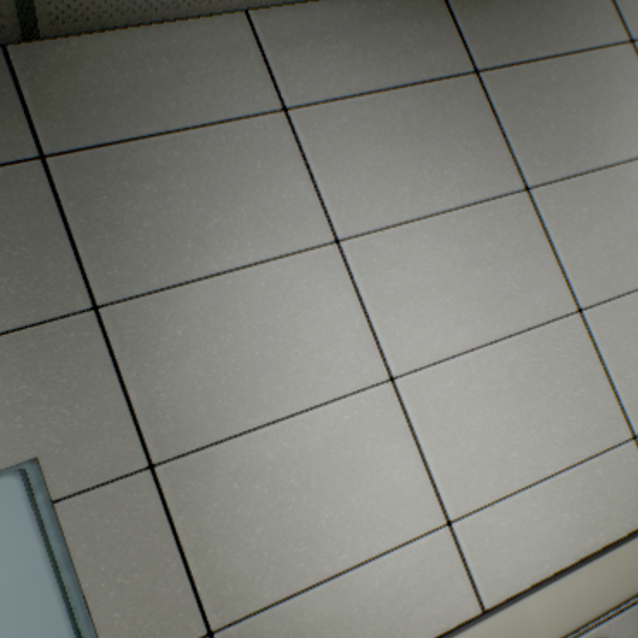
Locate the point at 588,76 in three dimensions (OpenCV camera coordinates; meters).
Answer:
(1.04, -0.94, 2.55)

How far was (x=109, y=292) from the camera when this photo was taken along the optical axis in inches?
61.8

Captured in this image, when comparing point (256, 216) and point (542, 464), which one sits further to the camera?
point (542, 464)

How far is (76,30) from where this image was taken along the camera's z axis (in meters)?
1.74

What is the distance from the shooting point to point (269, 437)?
5.31 feet

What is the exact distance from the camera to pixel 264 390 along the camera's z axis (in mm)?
1656

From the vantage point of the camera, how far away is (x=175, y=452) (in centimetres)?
150

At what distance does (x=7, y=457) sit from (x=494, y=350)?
62.3 inches

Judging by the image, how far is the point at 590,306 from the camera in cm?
221

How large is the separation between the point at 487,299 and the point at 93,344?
134 centimetres

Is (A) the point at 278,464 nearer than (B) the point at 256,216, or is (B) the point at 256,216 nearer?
(A) the point at 278,464

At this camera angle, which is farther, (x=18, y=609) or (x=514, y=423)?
(x=514, y=423)

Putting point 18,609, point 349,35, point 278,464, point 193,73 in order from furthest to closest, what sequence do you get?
point 349,35, point 193,73, point 278,464, point 18,609

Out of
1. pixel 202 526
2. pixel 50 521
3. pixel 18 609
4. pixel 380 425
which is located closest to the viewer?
pixel 18 609

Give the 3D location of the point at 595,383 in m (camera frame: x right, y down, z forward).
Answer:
(0.96, 0.25, 2.12)

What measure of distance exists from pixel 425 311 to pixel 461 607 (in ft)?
3.12

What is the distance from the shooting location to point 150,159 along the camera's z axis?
5.72ft

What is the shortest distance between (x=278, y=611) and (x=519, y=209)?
165cm

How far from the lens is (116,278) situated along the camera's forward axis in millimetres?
1589

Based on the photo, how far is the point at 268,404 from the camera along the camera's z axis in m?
1.65

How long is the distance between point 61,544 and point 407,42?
2.08 meters

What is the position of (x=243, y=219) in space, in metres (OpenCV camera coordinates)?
(-0.25, -0.31, 1.80)

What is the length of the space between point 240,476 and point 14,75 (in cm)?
139
